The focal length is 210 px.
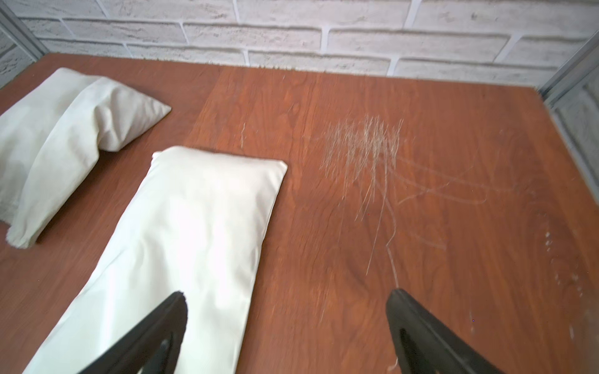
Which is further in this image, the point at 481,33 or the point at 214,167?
the point at 481,33

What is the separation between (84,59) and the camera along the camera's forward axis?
555mm

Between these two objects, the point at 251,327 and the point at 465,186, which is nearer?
the point at 251,327

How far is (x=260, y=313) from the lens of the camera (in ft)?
0.781

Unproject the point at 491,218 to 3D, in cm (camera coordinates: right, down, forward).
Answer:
(26.1, 4.2, 27.0)

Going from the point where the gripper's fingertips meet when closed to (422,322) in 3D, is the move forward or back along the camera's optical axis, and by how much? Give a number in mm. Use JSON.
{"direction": "back", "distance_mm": 22}

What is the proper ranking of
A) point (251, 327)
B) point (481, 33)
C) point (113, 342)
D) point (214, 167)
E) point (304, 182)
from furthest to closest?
point (481, 33) > point (304, 182) > point (214, 167) > point (251, 327) > point (113, 342)

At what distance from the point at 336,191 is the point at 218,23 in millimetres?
408

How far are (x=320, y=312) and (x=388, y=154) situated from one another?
0.236 m

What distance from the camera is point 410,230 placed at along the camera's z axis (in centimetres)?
27.0

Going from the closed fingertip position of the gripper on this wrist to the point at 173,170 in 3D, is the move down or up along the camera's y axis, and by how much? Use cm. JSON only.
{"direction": "up", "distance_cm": 6.6}

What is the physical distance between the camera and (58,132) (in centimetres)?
30.5

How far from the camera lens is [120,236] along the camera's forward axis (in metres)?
0.233

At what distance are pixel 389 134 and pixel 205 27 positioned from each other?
1.403 ft

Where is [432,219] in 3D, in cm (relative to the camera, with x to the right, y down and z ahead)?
(18.8, 4.4, 27.5)

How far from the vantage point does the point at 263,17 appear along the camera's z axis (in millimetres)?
412

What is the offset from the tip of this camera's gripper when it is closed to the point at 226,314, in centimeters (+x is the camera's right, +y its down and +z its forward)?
(-6.3, 7.2, 11.5)

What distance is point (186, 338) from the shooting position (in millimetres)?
197

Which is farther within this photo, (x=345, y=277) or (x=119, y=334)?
(x=345, y=277)

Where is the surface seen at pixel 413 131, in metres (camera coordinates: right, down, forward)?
(0.207, -0.082, 0.350)

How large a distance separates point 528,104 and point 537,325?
0.340 metres

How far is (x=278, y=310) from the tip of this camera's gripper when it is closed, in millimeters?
166

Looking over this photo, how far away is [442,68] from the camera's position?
0.417 metres

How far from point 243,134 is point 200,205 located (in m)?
0.166

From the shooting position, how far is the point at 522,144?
0.321m

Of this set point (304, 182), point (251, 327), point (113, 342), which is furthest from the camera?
point (304, 182)

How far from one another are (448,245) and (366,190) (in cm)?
11.3
